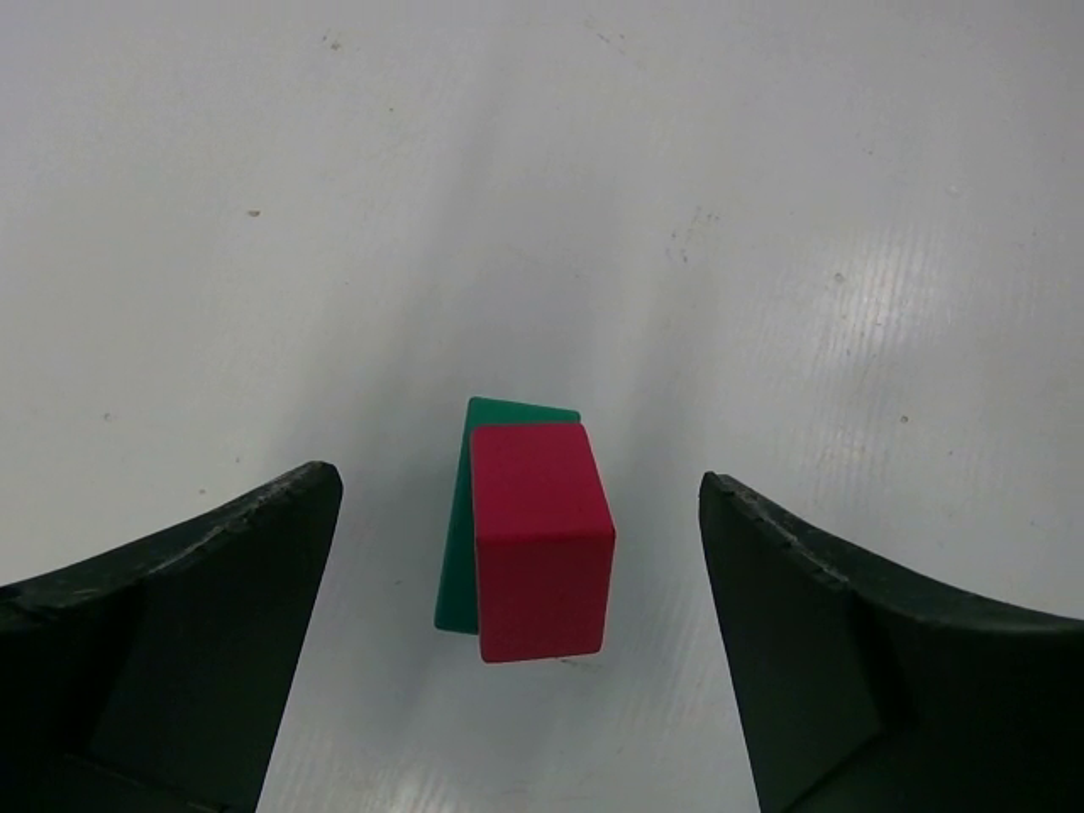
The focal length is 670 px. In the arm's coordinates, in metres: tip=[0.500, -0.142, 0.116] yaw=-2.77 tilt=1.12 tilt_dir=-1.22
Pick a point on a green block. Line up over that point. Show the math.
Green block: pixel (458, 600)
Going straight down, the gripper lands at: (514, 487)
Gap right in the picture ≈ -0.014 m
Gap up in the picture ≈ -0.026 m
Picture right, in the arm's axes = (cos(yaw), sin(yaw)) = (cos(-2.77), sin(-2.77)) = (-0.932, -0.363)
Picture up, in the arm's axes = (-sin(yaw), cos(yaw)) = (0.363, -0.932)
Move = gap right · picture right + gap up · picture up = -0.014 · (-0.932, -0.363) + (-0.026) · (0.363, -0.932) = (0.004, 0.029) m
Target = tip + move = (0.500, -0.142) + (0.004, 0.029) = (0.504, -0.113) m
Length of the move = √(0.004² + 0.029²) = 0.029 m
Lined up already (within 0.02 m)? 0.029 ≥ 0.02, so no
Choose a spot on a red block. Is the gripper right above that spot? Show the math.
Red block: pixel (544, 525)
Going straight down, the gripper lands at: (514, 487)
Gap right in the picture ≈ 0.006 m
Gap up in the picture ≈ -0.009 m
Picture right, in the arm's axes = (cos(yaw), sin(yaw)) = (cos(-2.77), sin(-2.77)) = (-0.932, -0.363)
Picture up, in the arm's axes = (-sin(yaw), cos(yaw)) = (0.363, -0.932)
Move = gap right · picture right + gap up · picture up = 0.006 · (-0.932, -0.363) + (-0.009) · (0.363, -0.932) = (-0.009, 0.006) m
Target = tip + move = (0.500, -0.142) + (-0.009, 0.006) = (0.491, -0.136) m
Length of the move = √((-0.009)² + 0.006²) = 0.011 m
Lined up (within 0.02 m)? 0.011 < 0.02, so yes
